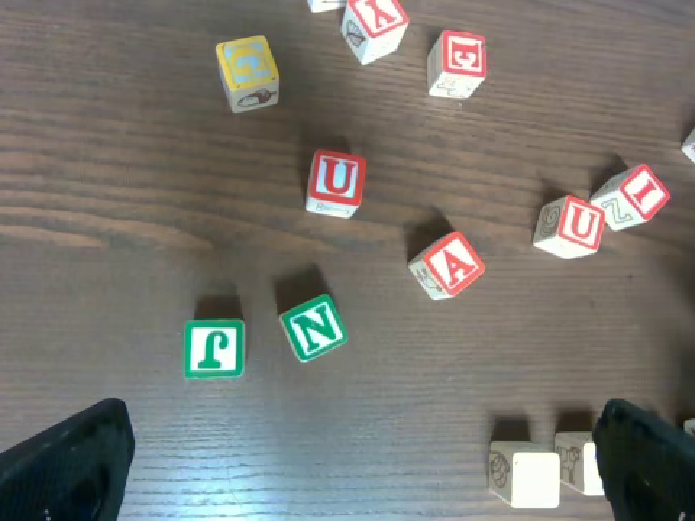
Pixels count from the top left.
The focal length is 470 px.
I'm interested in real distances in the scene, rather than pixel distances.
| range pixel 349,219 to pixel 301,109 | 8.0 cm |
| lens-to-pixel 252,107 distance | 30.2 cm |
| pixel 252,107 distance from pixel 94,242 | 12.6 cm |
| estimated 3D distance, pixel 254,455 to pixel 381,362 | 9.3 cm |
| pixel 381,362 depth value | 29.5 cm |
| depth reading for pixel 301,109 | 31.0 cm |
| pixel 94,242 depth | 27.7 cm |
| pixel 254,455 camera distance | 27.5 cm |
